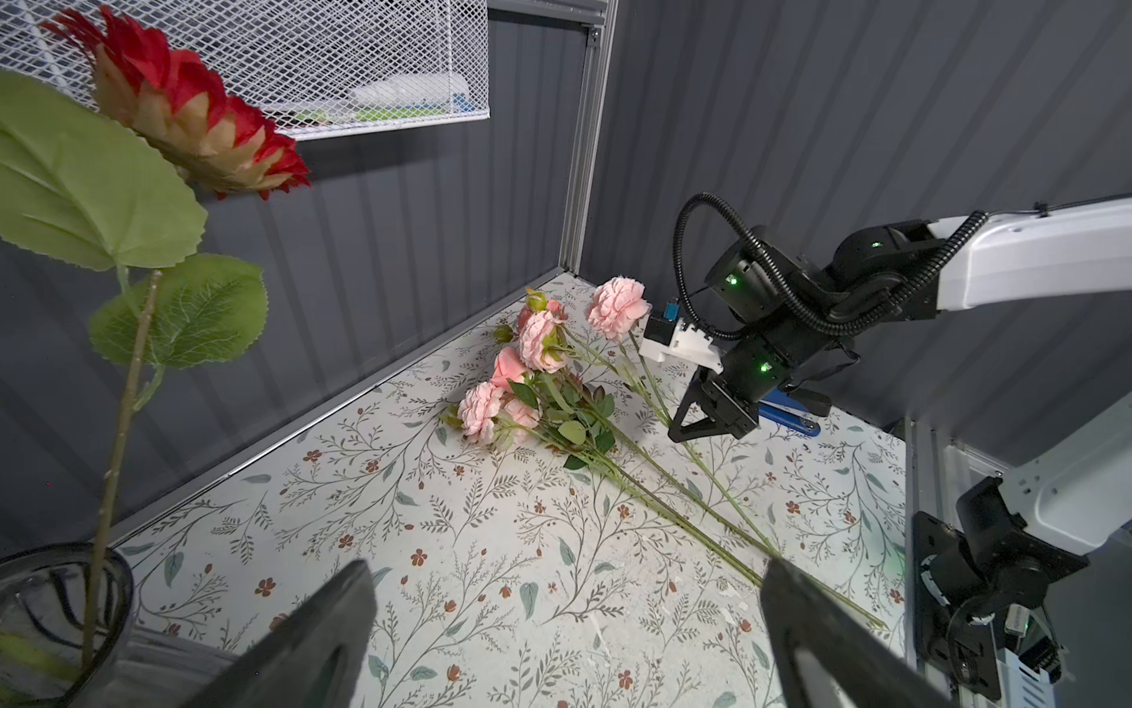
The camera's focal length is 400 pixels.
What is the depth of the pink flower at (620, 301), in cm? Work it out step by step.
True size ≈ 7.2 cm
Opposite edges: (594, 328), (639, 283)
Size in the image = √((639 - 594)² + (328 - 283)²) = 64 px
Distance = focal length × true size / size in the image = 400 × 7.2 / 64 = 45.0 cm
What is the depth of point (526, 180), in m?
0.741
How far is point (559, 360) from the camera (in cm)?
53.2
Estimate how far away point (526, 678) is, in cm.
36.6
